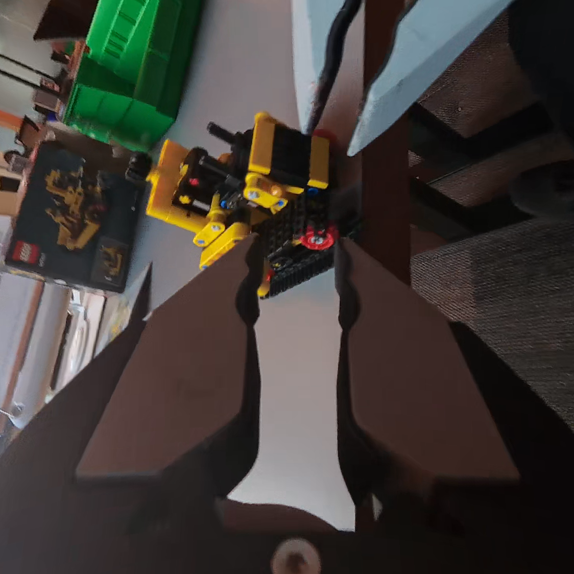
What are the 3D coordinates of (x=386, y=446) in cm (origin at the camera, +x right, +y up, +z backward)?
(1.6, -2.6, -6.7)

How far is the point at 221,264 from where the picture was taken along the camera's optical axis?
0.376 feet

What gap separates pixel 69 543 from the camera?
0.057 metres

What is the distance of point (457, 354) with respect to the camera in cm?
8.5

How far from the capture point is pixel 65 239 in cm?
45.6

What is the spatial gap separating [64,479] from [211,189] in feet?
0.442

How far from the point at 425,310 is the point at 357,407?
3.4 cm

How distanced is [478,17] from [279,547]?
0.132 metres

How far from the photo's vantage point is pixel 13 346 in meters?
0.473

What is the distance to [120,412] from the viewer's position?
2.94 inches

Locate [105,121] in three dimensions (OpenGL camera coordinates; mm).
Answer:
(-213, 196, -489)

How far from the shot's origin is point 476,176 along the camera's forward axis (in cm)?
98.2

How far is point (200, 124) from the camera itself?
39.7 cm

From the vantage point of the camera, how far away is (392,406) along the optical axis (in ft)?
0.243

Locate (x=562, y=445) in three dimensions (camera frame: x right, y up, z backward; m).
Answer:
(0.046, -0.026, -0.067)
